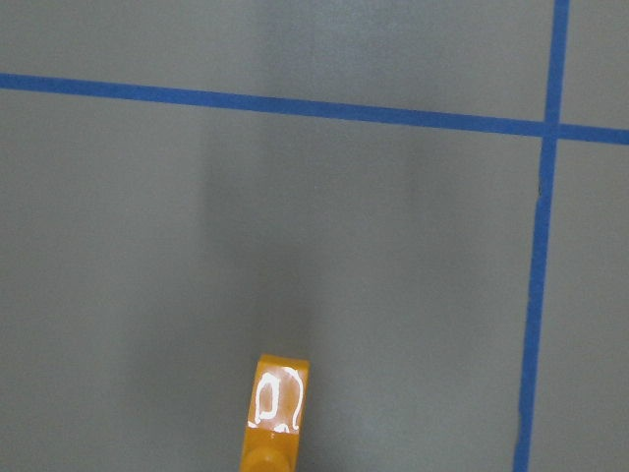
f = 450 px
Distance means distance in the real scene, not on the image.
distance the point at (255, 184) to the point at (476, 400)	19.9 cm
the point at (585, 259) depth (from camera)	29.1 cm
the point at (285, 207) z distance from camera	29.3 cm
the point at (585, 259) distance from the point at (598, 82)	11.5 cm
